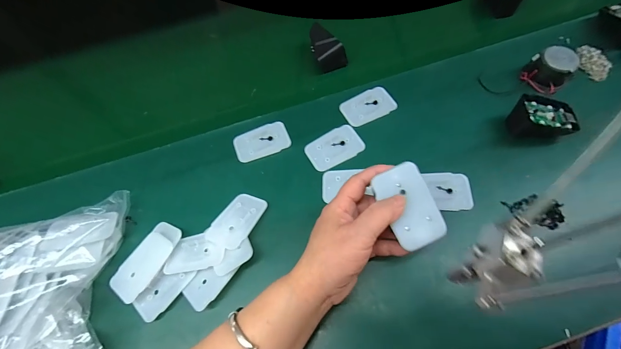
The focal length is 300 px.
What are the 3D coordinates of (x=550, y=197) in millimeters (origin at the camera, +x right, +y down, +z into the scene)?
(139, 14, 171)

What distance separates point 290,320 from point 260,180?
0.595 ft

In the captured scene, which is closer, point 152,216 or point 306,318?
point 306,318

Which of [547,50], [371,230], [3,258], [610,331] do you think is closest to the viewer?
[371,230]

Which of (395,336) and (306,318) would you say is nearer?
(306,318)

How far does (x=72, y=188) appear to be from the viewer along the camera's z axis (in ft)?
1.234

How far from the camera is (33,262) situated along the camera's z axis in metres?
0.285

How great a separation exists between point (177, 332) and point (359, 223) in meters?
0.217

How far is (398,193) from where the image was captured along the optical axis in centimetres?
25.6

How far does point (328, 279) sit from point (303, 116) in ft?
0.767

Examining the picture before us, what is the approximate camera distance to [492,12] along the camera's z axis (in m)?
0.476

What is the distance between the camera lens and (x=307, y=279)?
230 millimetres

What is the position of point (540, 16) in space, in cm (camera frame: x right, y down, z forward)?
(35.1, -24.2, 45.1)

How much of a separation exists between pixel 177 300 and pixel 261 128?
8.74 inches

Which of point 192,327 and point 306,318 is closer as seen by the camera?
point 306,318

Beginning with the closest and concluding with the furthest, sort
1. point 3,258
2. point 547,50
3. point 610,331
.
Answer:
point 3,258, point 547,50, point 610,331

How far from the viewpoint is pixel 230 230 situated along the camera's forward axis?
322 mm

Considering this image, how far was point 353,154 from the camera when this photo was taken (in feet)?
1.215

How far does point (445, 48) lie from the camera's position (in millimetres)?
496

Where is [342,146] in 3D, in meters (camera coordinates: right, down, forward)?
(0.041, -0.036, 0.375)

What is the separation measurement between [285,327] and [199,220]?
0.591ft

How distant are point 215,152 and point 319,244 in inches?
8.32

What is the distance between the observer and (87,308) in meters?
0.306
